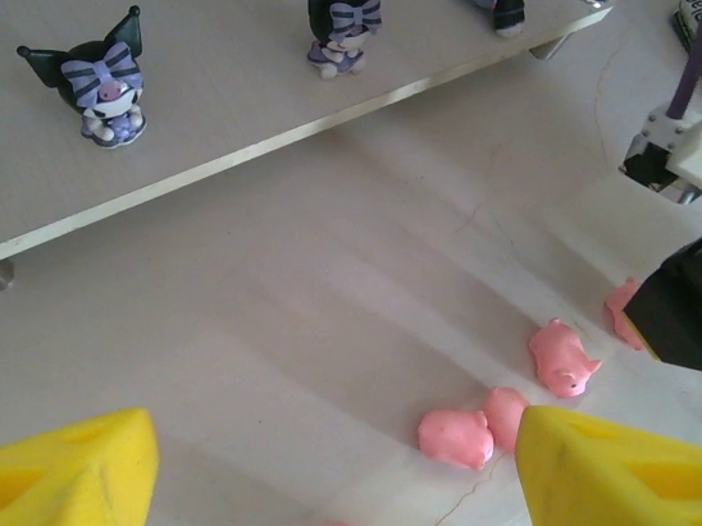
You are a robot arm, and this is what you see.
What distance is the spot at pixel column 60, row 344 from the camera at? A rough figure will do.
About 28 centimeters from the camera.

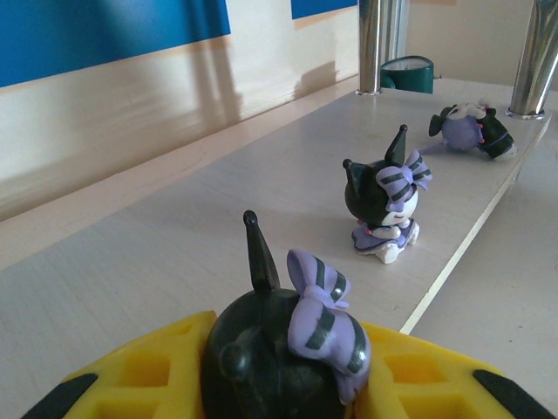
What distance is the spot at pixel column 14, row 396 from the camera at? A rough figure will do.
About 14 centimeters from the camera.

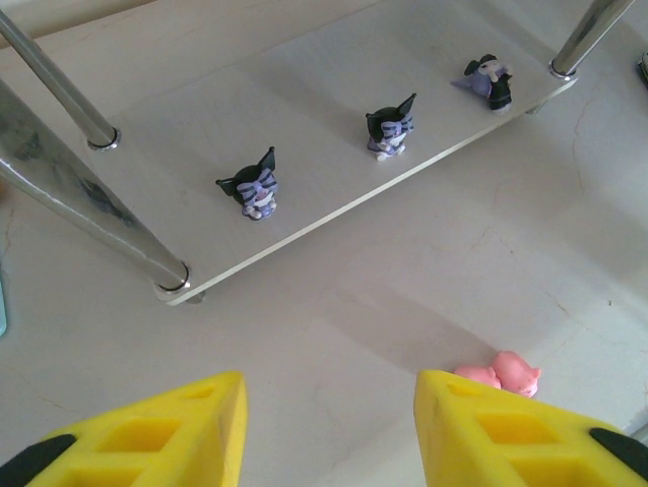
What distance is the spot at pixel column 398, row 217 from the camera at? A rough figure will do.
About 44 centimeters from the camera.

